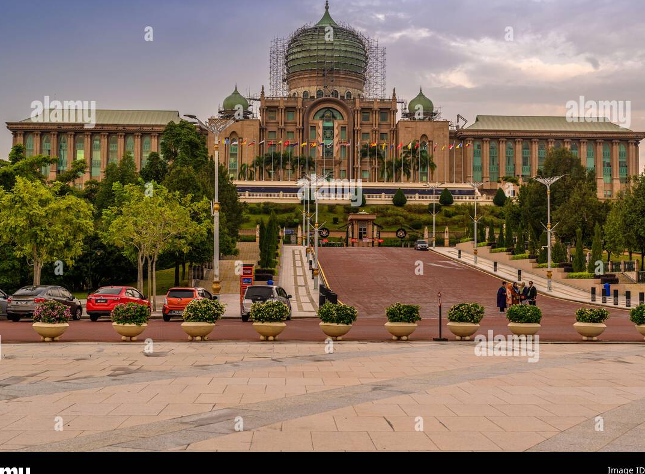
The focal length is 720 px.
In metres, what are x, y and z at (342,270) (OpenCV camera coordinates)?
(1.62, 2.67, 57.70)

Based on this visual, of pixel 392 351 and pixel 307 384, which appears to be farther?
pixel 392 351

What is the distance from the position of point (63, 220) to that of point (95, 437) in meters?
33.6

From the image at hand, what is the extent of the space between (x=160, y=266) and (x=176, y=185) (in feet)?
22.5

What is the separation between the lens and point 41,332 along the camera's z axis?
2283 centimetres

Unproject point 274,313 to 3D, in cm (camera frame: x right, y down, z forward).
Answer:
(-157, 252, 2381)

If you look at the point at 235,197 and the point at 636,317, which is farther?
the point at 235,197

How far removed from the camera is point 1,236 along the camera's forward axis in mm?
42612

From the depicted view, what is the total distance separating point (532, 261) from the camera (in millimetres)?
60211

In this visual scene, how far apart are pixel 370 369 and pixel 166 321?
17.5 metres

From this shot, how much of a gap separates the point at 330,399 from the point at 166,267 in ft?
148

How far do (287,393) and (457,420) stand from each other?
3.76m

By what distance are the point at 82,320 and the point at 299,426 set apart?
2368cm

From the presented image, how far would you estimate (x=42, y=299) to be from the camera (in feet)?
87.3

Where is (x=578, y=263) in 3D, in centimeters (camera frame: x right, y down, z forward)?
(1903, 194, 5325)

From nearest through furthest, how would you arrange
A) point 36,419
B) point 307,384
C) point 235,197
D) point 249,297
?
1. point 36,419
2. point 307,384
3. point 249,297
4. point 235,197

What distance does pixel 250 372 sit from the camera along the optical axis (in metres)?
16.8

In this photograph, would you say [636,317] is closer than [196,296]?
Yes

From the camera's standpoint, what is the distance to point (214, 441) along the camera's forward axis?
390 inches

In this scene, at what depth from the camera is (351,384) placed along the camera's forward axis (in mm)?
15127

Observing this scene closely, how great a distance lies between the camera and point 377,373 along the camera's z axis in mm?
16732

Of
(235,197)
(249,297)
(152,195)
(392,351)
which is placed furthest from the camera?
(235,197)

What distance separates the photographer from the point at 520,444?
9.84m
